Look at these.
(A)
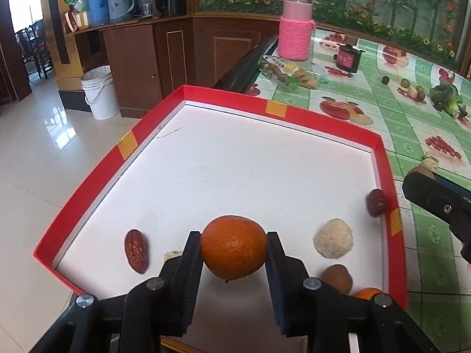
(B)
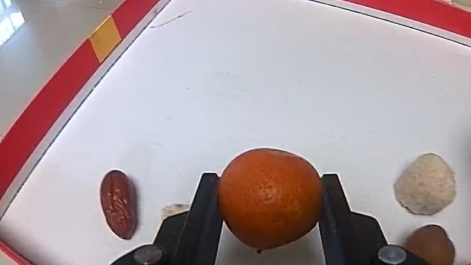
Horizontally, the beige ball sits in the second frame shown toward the right.
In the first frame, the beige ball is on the right.
